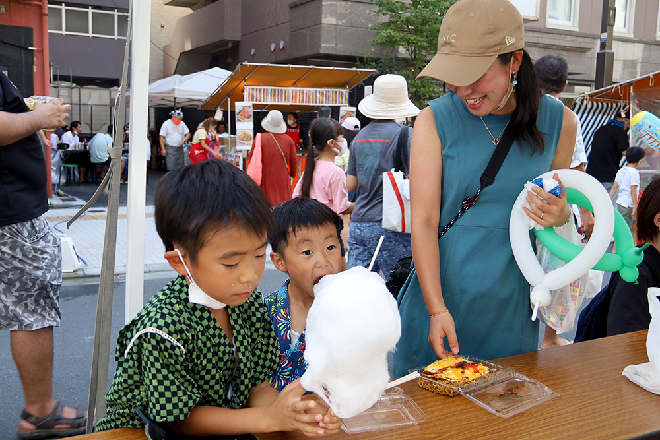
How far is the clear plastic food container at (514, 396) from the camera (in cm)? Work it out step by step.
Endpoints: (459, 389), (558, 394)
Physical span ≈ 27.2 cm
Span in pixels = √((558 − 459)² + (394 − 389)²) = 99 px
Focal length ≈ 550 px
Depth = focal length × physical span / span in pixels = 550 × 27.2 / 99 = 151.1 cm
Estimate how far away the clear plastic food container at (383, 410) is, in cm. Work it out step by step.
Endpoints: (341, 427), (425, 414)
Physical span ≈ 21.3 cm
Span in pixels = √((425 − 341)² + (427 − 414)²) = 85 px
Depth = focal length × physical span / span in pixels = 550 × 21.3 / 85 = 137.8 cm
